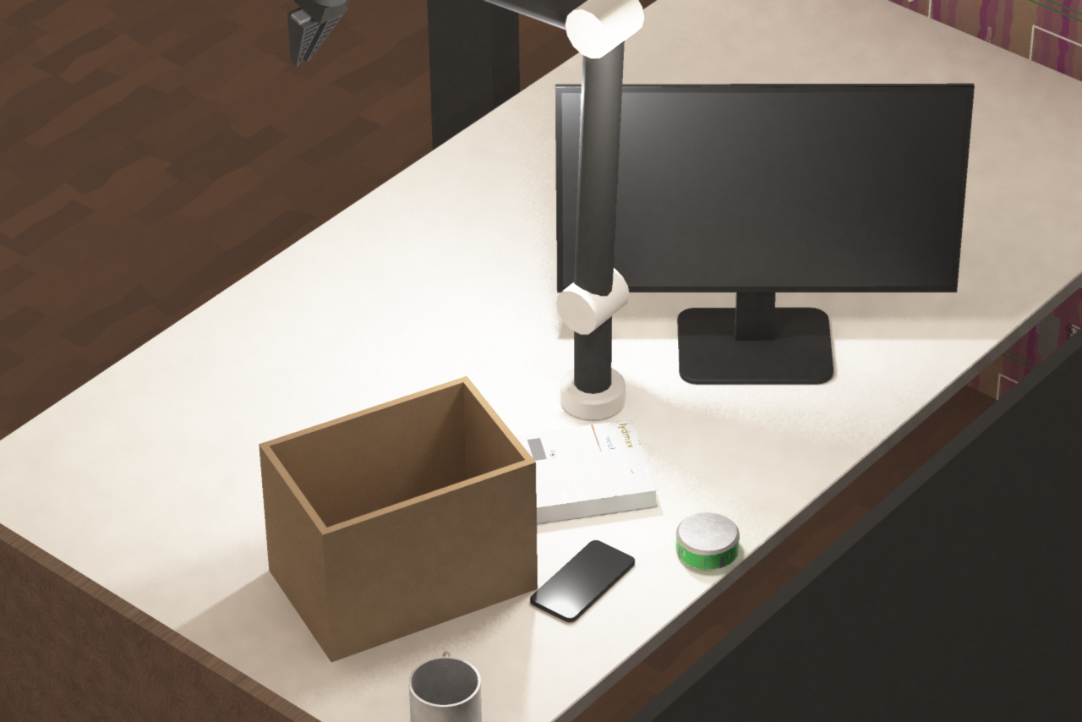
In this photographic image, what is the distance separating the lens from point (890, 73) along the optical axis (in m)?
5.394

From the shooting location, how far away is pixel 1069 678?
4613mm

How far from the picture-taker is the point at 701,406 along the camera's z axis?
15.564 feet

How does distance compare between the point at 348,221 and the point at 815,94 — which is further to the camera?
the point at 348,221

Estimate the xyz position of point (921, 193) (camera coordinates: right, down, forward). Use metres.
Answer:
(0.528, -0.233, 4.665)

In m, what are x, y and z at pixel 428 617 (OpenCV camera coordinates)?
(-0.147, 0.334, 4.382)

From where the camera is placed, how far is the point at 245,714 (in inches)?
155.30

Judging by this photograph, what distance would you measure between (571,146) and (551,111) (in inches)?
27.80

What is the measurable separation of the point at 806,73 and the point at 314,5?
103.2 cm

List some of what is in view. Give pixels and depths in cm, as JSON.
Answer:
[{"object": "mug", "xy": [445, 691], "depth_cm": 425.4}, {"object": "monitor", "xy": [775, 208], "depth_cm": 468.4}]

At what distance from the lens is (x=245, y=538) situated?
4533 millimetres

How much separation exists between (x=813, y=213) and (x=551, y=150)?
0.669m

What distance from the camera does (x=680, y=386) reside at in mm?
4778

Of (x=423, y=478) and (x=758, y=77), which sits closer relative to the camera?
(x=423, y=478)

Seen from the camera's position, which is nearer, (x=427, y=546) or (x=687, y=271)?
(x=427, y=546)

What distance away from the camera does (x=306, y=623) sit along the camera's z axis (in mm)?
4395

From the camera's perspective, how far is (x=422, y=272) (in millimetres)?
4994

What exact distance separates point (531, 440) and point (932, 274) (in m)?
0.623
